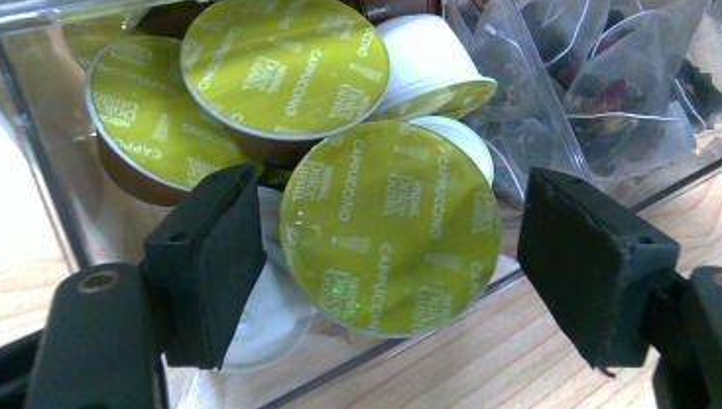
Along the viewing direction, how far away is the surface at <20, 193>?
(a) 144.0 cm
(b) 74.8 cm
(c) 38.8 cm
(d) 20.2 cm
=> (d)
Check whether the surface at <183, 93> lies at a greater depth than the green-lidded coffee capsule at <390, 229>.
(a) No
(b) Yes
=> (b)
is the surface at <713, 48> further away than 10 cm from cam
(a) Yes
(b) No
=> (a)
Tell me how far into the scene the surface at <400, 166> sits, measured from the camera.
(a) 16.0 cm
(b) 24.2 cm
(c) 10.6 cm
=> (c)
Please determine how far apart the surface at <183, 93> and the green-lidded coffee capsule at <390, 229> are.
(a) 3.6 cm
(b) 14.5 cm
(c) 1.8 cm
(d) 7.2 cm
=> (d)
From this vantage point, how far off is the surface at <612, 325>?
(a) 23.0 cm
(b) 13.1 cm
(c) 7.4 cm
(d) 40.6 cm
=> (c)
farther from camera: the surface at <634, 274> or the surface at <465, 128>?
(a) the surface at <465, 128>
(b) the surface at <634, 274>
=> (a)
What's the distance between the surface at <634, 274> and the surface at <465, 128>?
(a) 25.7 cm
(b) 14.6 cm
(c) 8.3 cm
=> (c)
